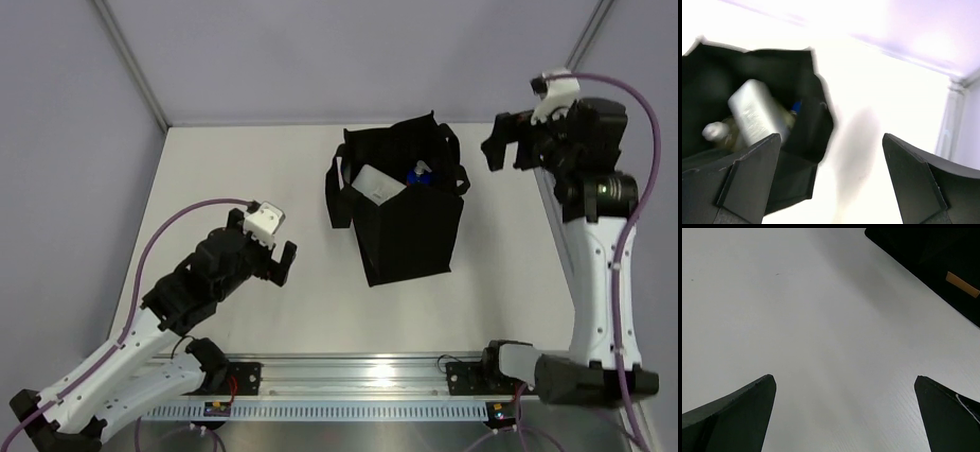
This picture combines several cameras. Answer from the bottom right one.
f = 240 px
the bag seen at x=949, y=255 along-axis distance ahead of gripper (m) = 0.225
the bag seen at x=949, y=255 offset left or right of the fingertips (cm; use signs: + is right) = 13.3
